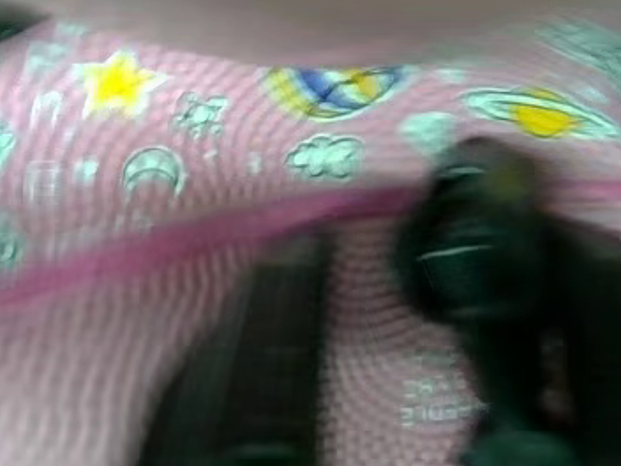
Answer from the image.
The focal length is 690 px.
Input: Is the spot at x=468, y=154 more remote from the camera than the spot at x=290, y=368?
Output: yep
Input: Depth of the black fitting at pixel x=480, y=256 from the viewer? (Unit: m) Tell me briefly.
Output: Maybe 0.089 m.
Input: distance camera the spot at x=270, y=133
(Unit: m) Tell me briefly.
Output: About 0.105 m.
